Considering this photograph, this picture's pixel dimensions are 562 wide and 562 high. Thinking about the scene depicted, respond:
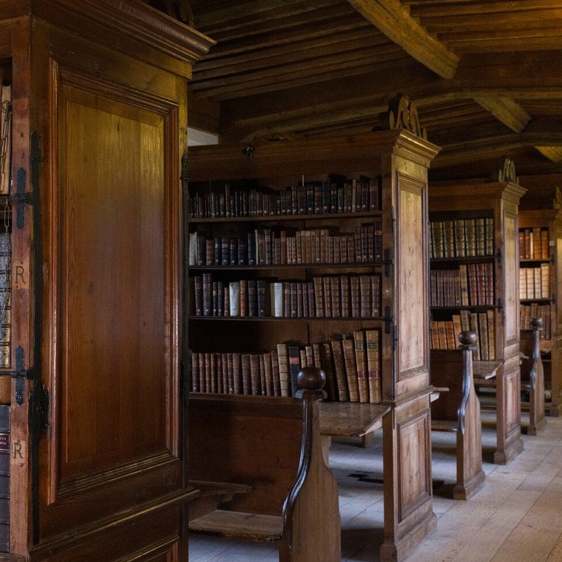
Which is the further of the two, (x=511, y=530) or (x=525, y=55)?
(x=525, y=55)

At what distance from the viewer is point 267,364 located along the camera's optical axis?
485 centimetres

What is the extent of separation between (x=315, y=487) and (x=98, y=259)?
1429 mm

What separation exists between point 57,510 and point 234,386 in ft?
8.80

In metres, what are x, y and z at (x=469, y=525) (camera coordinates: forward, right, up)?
(5.08, 1.16, -1.50)

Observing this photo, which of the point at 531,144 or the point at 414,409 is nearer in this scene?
the point at 414,409

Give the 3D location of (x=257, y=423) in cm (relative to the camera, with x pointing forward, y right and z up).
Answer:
(476, -14, -82)

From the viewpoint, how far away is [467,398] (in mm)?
5825

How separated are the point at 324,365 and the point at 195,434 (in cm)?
88

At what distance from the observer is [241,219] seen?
5041 mm

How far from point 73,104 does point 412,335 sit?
9.89 feet

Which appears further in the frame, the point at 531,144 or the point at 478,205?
the point at 531,144

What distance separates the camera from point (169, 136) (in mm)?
2713

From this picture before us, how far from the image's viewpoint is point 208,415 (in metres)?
4.91

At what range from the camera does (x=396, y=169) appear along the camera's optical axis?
15.2ft

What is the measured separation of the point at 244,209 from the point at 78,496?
299cm

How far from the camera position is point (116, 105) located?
2482 mm

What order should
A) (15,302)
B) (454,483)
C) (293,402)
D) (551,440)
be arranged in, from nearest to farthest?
(15,302) → (293,402) → (454,483) → (551,440)

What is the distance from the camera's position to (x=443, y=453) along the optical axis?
24.1 feet

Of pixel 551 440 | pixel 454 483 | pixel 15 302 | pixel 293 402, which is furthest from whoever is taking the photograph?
pixel 551 440

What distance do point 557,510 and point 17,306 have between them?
4.32 m

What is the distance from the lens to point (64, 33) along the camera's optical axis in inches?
88.8

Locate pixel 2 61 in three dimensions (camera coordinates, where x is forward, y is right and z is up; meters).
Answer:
(2.36, -0.80, 0.63)
